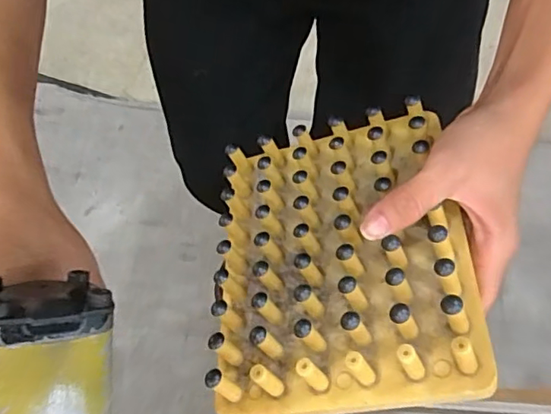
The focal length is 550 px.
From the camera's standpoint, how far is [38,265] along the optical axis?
0.226 metres

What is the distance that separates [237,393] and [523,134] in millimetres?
232

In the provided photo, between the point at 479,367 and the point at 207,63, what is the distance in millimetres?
405

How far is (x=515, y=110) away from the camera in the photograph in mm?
325

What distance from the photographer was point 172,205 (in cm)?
121.4

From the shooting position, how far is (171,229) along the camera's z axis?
1197 millimetres

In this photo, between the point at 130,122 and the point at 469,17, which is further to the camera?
the point at 130,122

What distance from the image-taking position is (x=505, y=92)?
334 mm

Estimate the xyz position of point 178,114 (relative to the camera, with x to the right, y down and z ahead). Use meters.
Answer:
(-0.109, -0.104, 0.614)

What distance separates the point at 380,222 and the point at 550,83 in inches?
5.49

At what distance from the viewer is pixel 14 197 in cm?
24.2

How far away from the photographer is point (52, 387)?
0.581 ft

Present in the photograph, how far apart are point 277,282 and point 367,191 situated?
3.44 inches

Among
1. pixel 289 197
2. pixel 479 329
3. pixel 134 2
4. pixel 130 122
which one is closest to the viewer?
pixel 479 329

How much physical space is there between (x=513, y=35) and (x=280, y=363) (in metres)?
0.261

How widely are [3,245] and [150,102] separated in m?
1.110

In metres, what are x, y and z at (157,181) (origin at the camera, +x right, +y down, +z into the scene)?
(-0.264, -0.058, 1.225)

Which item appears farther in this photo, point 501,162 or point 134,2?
point 134,2

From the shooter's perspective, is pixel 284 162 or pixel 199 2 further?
pixel 199 2

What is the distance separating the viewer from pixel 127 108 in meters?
1.261

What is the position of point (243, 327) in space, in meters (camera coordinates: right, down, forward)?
(-0.020, 0.077, 0.351)

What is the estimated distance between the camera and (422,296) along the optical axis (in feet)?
1.040

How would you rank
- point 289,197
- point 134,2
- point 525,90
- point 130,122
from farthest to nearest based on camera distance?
point 134,2 → point 130,122 → point 289,197 → point 525,90
